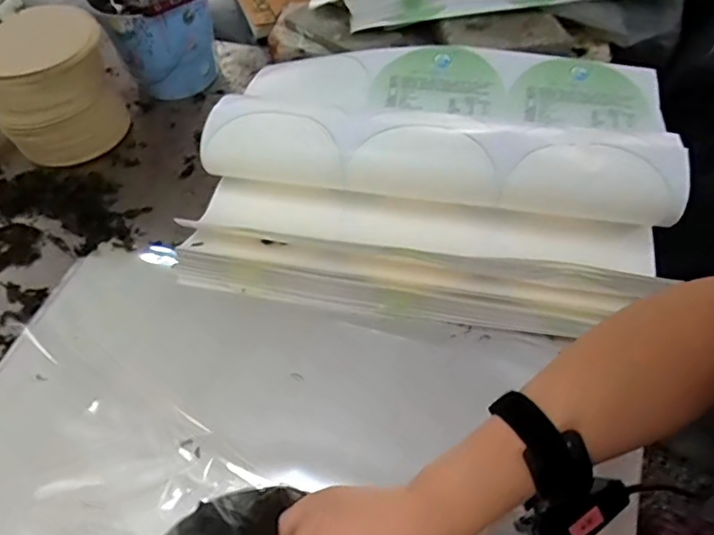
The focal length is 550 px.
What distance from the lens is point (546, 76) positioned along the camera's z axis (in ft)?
2.062

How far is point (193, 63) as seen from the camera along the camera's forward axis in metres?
0.741

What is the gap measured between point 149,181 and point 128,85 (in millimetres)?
207

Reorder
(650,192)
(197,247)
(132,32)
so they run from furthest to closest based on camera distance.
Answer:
(132,32), (197,247), (650,192)

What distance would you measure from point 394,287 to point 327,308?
0.071 m

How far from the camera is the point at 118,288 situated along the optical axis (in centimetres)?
58.7

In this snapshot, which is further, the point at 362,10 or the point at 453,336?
the point at 362,10

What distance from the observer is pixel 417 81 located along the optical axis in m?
0.658

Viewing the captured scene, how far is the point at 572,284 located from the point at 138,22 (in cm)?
58.3

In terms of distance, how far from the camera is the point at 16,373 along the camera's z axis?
1.748ft

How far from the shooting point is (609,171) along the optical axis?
537 mm

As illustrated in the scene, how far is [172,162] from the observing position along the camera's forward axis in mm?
716

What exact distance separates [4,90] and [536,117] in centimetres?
59.9

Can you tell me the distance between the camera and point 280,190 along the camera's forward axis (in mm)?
626

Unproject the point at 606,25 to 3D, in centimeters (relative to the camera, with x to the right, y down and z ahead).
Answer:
(32.1, -31.2, 70.9)

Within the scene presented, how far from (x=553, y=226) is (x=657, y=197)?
0.101 metres

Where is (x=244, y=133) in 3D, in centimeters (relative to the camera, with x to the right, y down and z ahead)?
(-12.2, -14.7, 60.8)

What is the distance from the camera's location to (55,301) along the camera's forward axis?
1.891 ft

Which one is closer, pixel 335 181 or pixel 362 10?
pixel 335 181

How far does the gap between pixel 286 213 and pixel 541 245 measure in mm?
289

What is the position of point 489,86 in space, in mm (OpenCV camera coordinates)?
(154, -210, 639)

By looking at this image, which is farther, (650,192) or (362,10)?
(362,10)

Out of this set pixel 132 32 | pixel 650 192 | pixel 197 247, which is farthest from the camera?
pixel 132 32
